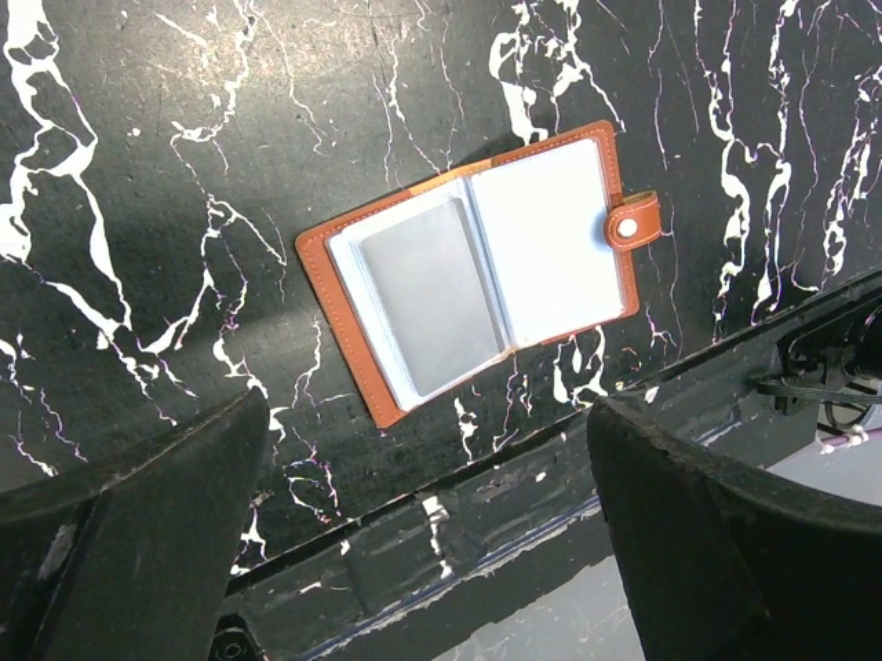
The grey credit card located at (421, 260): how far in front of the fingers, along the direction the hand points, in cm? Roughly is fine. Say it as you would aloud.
Eleven centimetres

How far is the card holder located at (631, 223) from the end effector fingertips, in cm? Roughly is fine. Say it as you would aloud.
Sixteen centimetres

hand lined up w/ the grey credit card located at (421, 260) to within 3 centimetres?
No

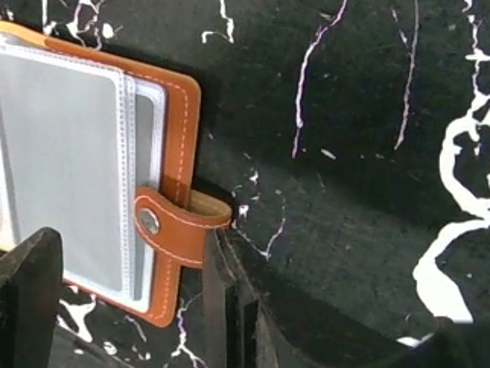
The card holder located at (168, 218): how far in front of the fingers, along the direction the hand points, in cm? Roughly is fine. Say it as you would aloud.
Three centimetres

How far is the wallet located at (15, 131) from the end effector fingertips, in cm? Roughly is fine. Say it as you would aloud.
Nine centimetres

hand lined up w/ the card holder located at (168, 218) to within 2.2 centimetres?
No

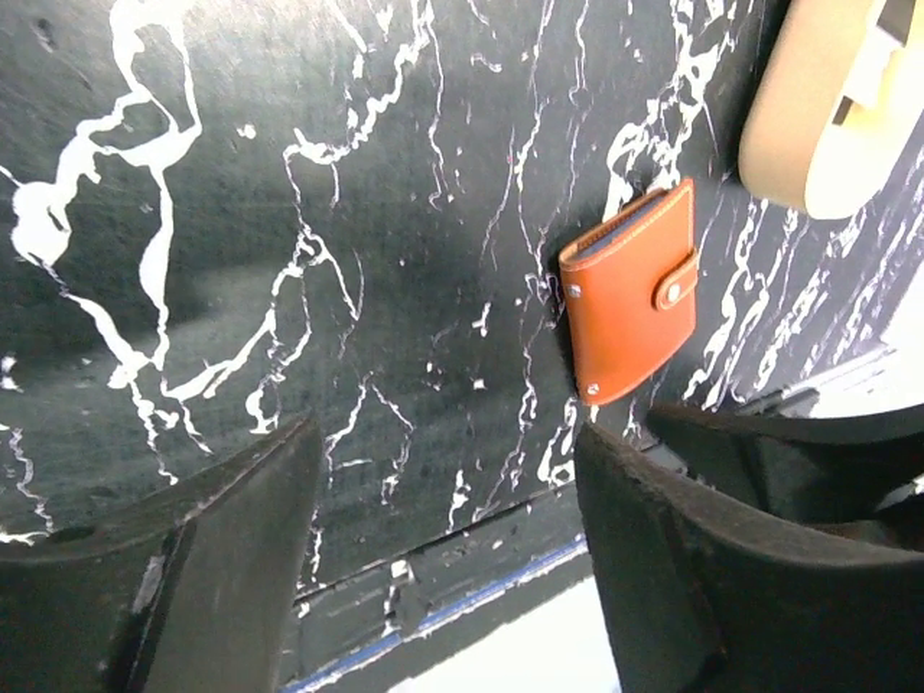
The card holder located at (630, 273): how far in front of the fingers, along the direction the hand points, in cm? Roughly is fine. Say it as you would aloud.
Twelve centimetres

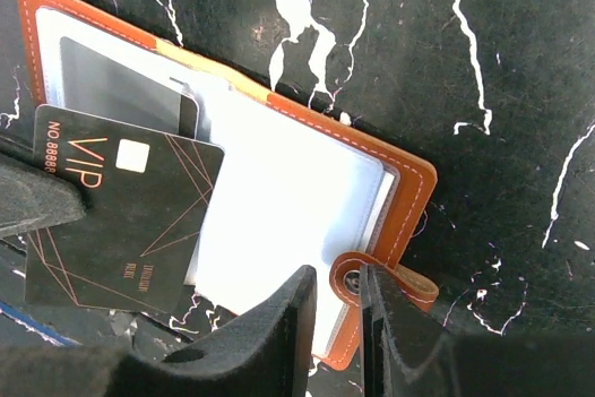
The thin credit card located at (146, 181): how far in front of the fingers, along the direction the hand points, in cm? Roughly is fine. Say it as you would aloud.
Three centimetres

